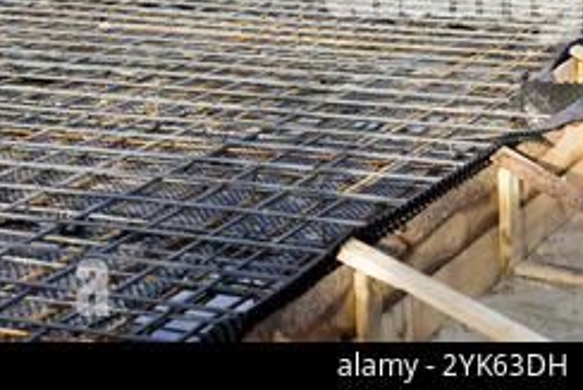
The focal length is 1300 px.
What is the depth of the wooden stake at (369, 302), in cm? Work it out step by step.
Edge pixels: (360, 271), (362, 341)
Actual size ≈ 23.9 cm
Apparent size = sqrt((362 - 360)^2 + (341 - 271)^2) = 70 px
Distance from the camera = focal length * actual size / apparent size = 1300 * 23.9 / 70 = 443.9 cm
